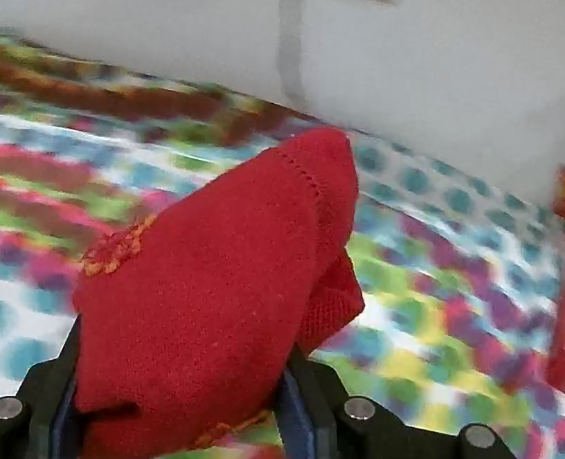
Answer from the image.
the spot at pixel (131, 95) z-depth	301 mm
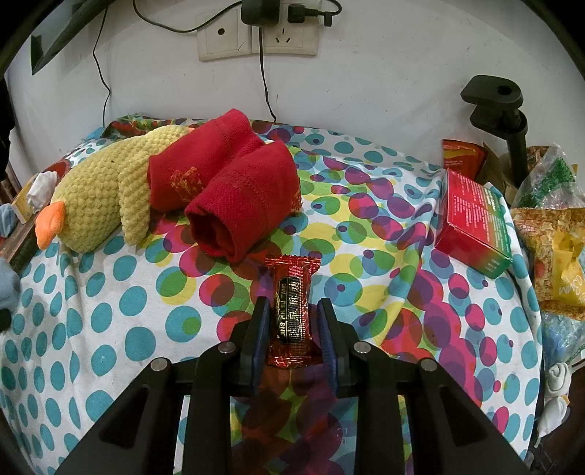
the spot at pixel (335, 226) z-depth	173 mm
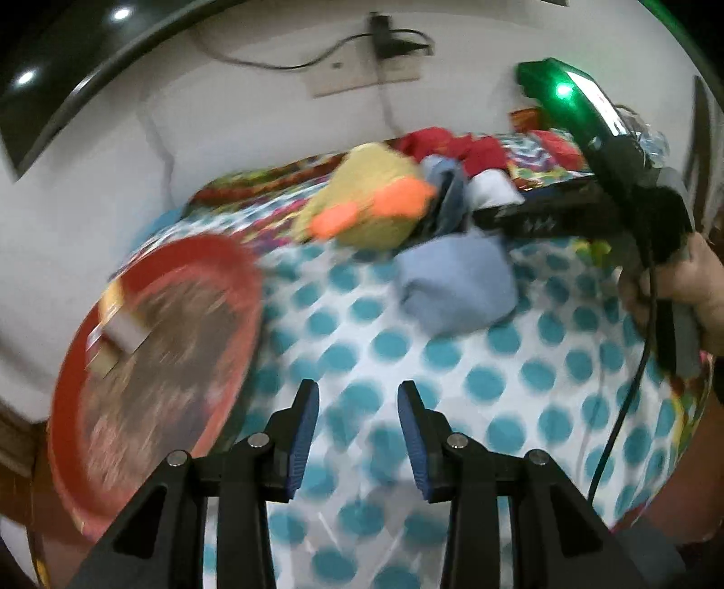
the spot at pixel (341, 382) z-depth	171 mm
